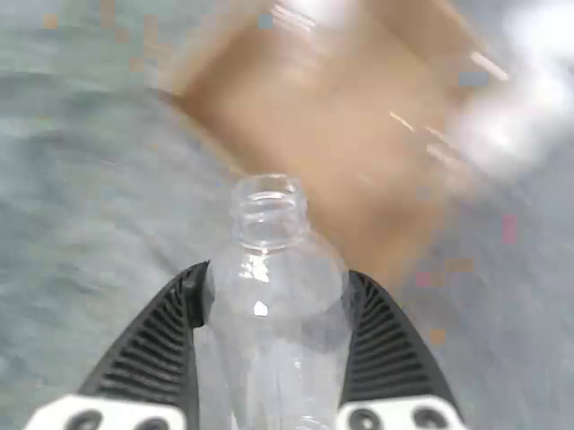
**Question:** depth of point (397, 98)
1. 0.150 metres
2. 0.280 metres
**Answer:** 2

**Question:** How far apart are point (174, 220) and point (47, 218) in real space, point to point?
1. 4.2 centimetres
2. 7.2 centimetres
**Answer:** 2

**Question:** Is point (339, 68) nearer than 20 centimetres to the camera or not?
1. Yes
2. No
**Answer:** 2

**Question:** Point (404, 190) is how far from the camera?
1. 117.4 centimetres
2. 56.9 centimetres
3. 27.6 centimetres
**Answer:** 3

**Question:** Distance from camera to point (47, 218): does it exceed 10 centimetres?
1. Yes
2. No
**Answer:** 1

